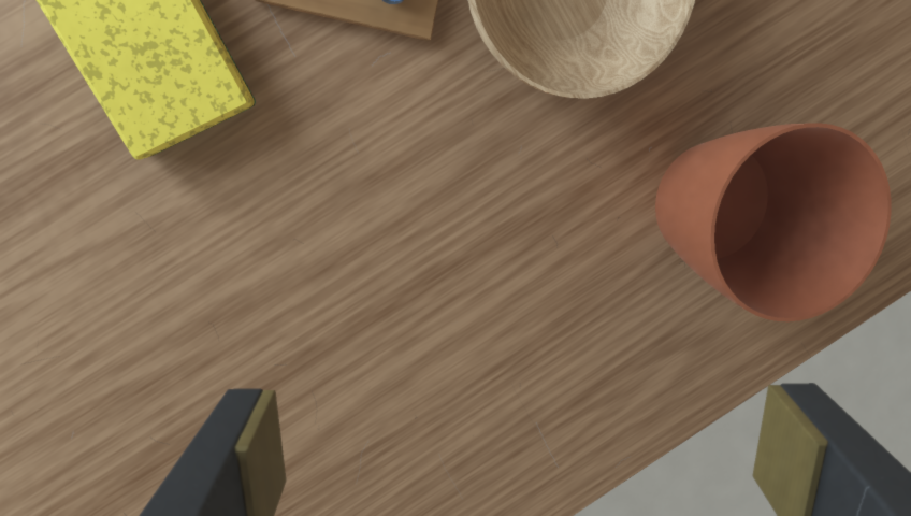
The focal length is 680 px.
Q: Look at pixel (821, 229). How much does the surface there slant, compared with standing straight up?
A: 9°
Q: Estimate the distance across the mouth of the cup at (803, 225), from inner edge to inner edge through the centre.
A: 90 millimeters
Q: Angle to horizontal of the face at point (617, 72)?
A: 61°
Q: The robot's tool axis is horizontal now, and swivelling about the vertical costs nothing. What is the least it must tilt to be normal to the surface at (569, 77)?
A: 42°
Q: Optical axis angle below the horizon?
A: 73°
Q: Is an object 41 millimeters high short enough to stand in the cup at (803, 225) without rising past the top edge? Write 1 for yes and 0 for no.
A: 1
